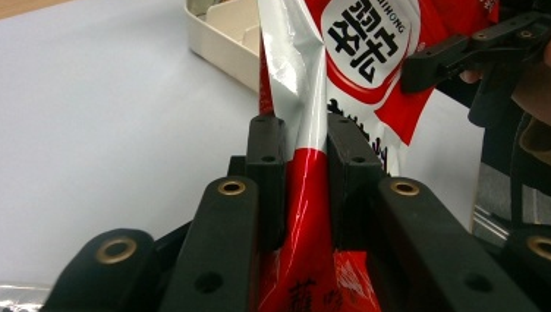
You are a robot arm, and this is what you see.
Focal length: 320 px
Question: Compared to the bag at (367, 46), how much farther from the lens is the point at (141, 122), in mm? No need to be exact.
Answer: 133

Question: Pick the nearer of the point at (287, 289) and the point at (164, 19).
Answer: point at (287, 289)

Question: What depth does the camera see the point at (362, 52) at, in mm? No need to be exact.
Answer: 153

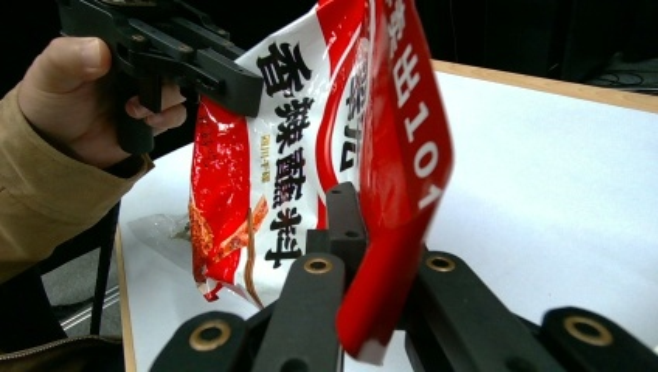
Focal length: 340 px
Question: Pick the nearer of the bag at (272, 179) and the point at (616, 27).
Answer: bag at (272, 179)

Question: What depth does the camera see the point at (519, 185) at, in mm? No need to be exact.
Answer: 296

